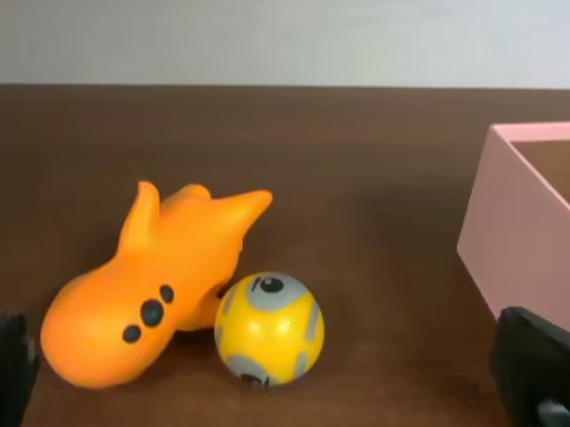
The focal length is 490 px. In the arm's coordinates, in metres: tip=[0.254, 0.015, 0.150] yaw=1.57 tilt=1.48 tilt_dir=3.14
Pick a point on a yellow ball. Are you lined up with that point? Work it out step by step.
Yellow ball: at (268, 326)
Going straight down, the gripper lands: below the picture
Offset right in the picture ≈ 0.000 m
Offset up in the picture ≈ 0.095 m
Picture right, in the arm's axes = (cos(yaw), sin(yaw)) = (cos(1.57), sin(1.57)) = (0.001, 1.000)
Picture up, in the arm's axes = (-sin(yaw), cos(yaw)) = (-1.000, 0.001)
Move = offset right × picture right + offset up × picture up = 0.000 × (0.001, 1.000) + 0.095 × (-1.000, 0.001) = (-0.095, 0.000) m
Goal = tip + move = (0.254, 0.015) + (-0.095, 0.000) = (0.159, 0.015) m
Distance to move = √((-0.095)² + 0.000²) = 0.095 m
Lined up (within 0.02 m)? 0.095 ≥ 0.02, so no
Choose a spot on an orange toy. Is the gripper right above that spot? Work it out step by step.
Orange toy: at (119, 311)
Going straight down, the gripper lands: below the picture
Offset right in the picture ≈ -0.073 m
Offset up in the picture ≈ 0.102 m
Picture right, in the arm's axes = (cos(yaw), sin(yaw)) = (cos(1.57), sin(1.57)) = (0.001, 1.000)
Picture up, in the arm's axes = (-sin(yaw), cos(yaw)) = (-1.000, 0.001)
Move = offset right × picture right + offset up × picture up = -0.073 × (0.001, 1.000) + 0.102 × (-1.000, 0.001) = (-0.102, -0.073) m
Goal = tip + move = (0.254, 0.015) + (-0.102, -0.073) = (0.152, -0.058) m
Distance to move = √((-0.102)² + (-0.073)²) = 0.125 m
Lined up (within 0.02 m)? 0.125 ≥ 0.02, so no
